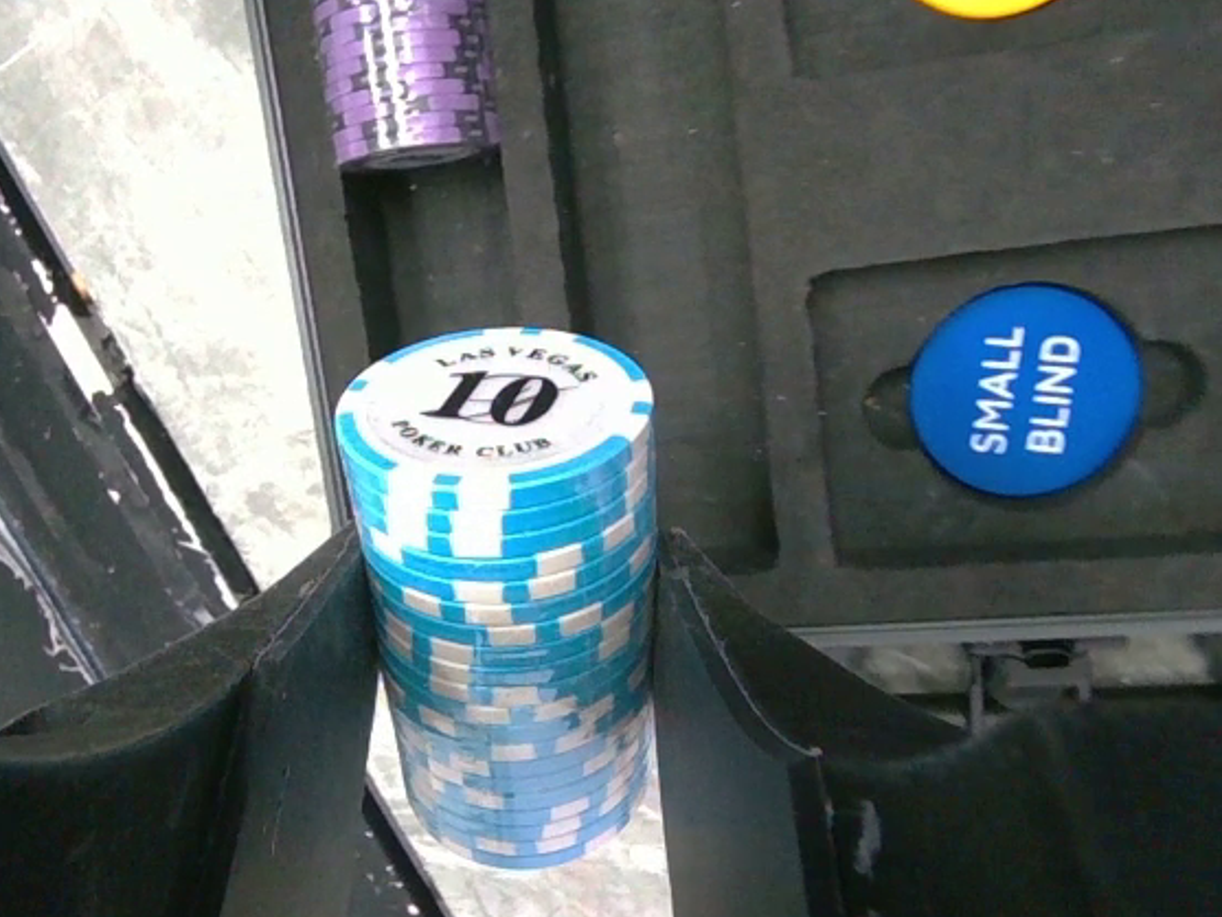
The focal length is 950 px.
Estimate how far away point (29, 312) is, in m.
0.31
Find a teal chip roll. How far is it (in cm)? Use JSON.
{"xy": [499, 450], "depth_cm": 11.0}
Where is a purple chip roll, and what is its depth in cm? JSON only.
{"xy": [398, 20], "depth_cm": 19.7}
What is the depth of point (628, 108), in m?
0.23
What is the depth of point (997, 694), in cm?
22.8
